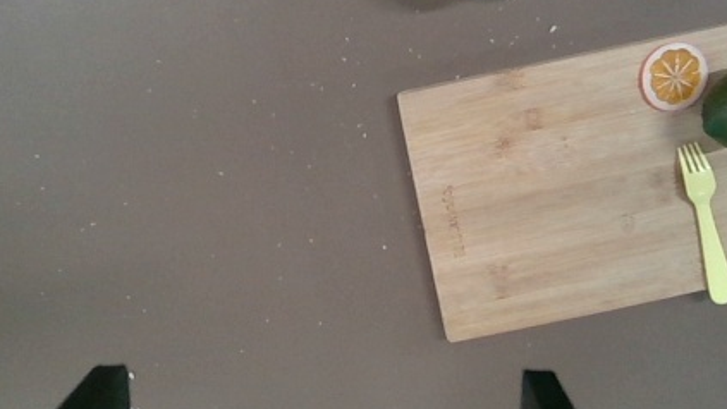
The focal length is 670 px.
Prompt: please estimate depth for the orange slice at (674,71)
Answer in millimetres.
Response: 557

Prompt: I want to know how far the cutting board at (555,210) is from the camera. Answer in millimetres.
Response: 587

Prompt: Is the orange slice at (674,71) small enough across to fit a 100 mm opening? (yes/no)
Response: yes

